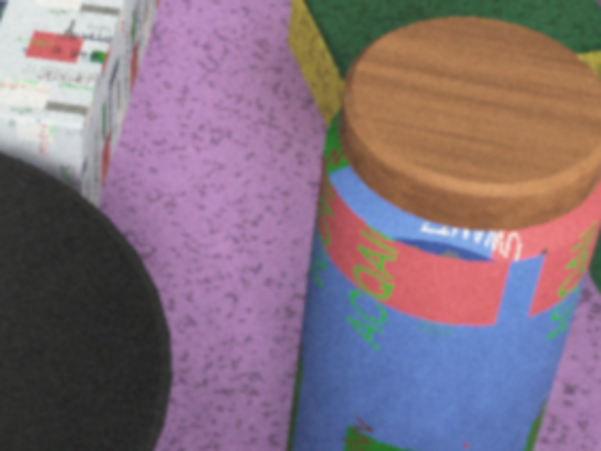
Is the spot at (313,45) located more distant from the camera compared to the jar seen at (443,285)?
Yes.
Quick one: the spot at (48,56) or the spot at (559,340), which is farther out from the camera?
The spot at (48,56).
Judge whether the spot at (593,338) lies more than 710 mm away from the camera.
No.
